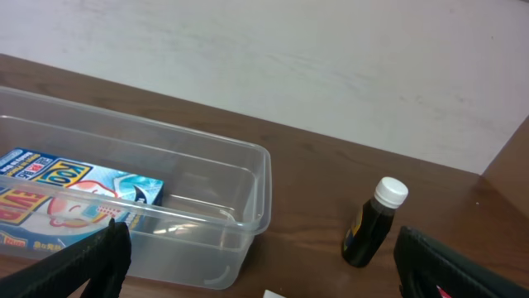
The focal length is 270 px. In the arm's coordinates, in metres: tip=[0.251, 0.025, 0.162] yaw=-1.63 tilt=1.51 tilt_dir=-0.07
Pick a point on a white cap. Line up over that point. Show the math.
White cap: at (392, 189)
Where the gripper would land: below the image
Gap right in the image ~ 0.149 m
Gap up in the image ~ 0.159 m
Image right, in the arm's axes = (cos(yaw), sin(yaw)) = (cos(-1.63), sin(-1.63)) = (-0.059, -0.998)
Image up, in the arm's axes = (-sin(yaw), cos(yaw)) = (0.998, -0.059)
Move = gap right * image right + gap up * image up = 0.149 * (-0.059, -0.998) + 0.159 * (0.998, -0.059) = (0.150, -0.158) m
New position = tip + move = (0.251, 0.025) + (0.150, -0.158) = (0.401, -0.133) m
Distance to move = sqrt(0.150**2 + (-0.158)**2) = 0.218 m
Lined up before the move (within 0.02 m)? 0.218 >= 0.02, so no
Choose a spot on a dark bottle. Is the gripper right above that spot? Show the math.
Dark bottle: at (366, 234)
Where the gripper would land: below the image
Gap right in the image ~ 0.142 m
Gap up in the image ~ 0.153 m
Image right, in the arm's axes = (cos(yaw), sin(yaw)) = (cos(-1.63), sin(-1.63)) = (-0.059, -0.998)
Image up, in the arm's axes = (-sin(yaw), cos(yaw)) = (0.998, -0.059)
Move = gap right * image right + gap up * image up = 0.142 * (-0.059, -0.998) + 0.153 * (0.998, -0.059) = (0.144, -0.151) m
New position = tip + move = (0.251, 0.025) + (0.144, -0.151) = (0.395, -0.126) m
Distance to move = sqrt(0.144**2 + (-0.151)**2) = 0.209 m
Lined up (within 0.02 m)? 0.209 >= 0.02, so no
